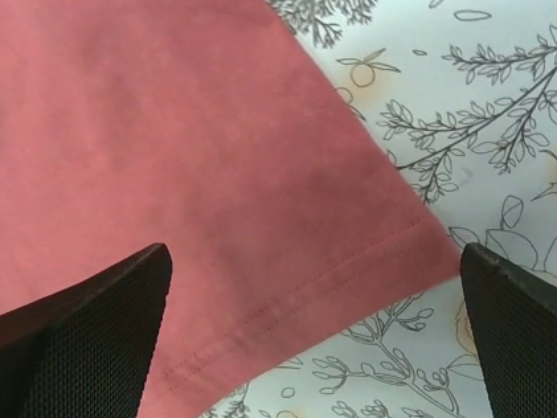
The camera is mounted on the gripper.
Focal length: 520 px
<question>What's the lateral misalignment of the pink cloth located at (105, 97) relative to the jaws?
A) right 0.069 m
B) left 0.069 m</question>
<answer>B</answer>
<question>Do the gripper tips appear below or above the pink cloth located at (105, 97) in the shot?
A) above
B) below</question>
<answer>B</answer>
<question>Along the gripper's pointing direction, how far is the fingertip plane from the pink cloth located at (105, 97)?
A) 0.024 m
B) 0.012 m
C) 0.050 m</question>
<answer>C</answer>
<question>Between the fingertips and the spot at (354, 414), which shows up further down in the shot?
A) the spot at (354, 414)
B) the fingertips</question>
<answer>A</answer>
